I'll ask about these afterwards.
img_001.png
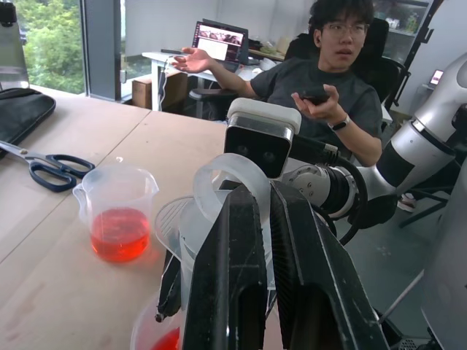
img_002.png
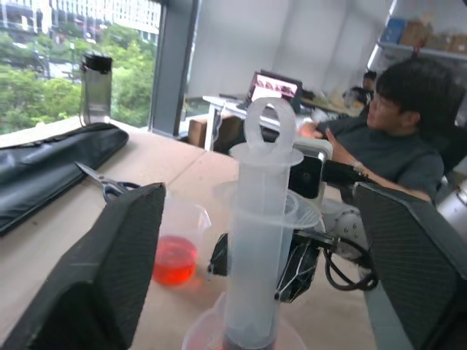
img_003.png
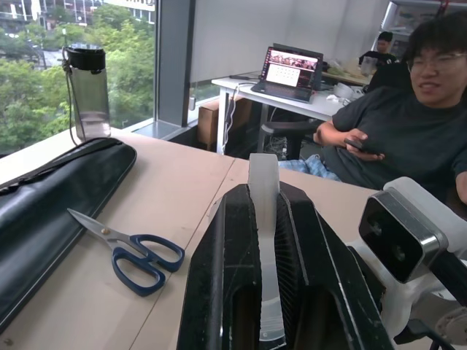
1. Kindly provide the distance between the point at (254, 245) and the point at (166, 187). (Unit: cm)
around 47.0 cm
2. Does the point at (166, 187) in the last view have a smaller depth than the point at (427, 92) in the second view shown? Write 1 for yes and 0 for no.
1
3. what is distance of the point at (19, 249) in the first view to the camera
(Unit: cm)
around 31.0 cm
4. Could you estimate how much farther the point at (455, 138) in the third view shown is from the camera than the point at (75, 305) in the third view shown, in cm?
around 56.4 cm
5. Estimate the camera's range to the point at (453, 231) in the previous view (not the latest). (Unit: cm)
around 6.6 cm
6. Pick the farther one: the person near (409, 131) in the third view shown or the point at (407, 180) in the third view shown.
the person near (409, 131) in the third view shown
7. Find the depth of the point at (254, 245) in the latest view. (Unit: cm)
around 6.5 cm
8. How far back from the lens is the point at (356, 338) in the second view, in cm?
around 35.1 cm
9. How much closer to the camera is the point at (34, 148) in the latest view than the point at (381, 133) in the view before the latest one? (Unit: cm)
41.0 cm
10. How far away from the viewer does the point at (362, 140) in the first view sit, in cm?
around 84.8 cm
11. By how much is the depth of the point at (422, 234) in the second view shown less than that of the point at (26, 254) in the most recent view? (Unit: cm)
24.5 cm
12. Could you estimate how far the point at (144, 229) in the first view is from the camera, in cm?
around 33.7 cm
